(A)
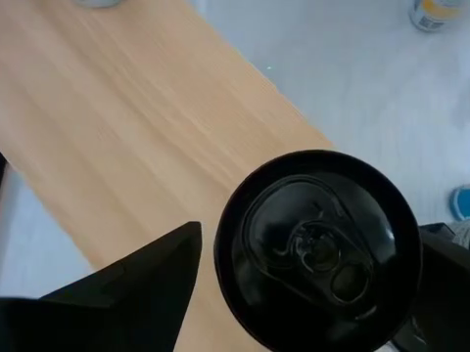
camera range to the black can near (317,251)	9 cm
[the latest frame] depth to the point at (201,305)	22 cm
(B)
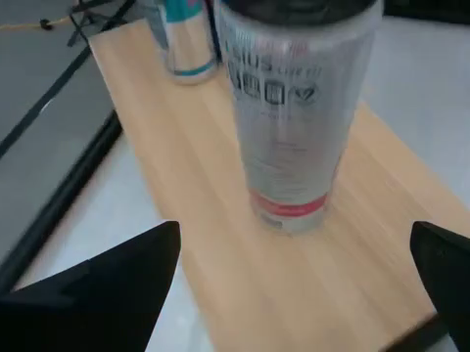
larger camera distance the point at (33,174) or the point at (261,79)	the point at (33,174)
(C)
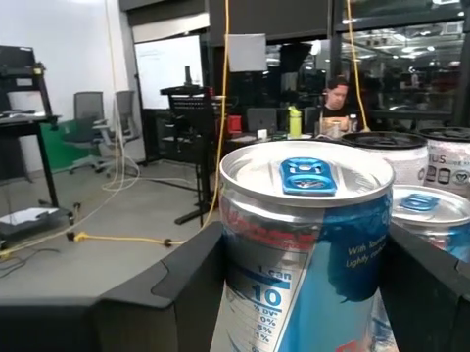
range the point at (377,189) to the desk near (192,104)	241 cm
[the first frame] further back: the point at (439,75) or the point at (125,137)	the point at (439,75)
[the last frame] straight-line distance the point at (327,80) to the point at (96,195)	280 cm
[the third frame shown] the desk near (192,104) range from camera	240 cm
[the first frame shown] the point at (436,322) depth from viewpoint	8 cm
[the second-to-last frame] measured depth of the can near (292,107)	11 cm
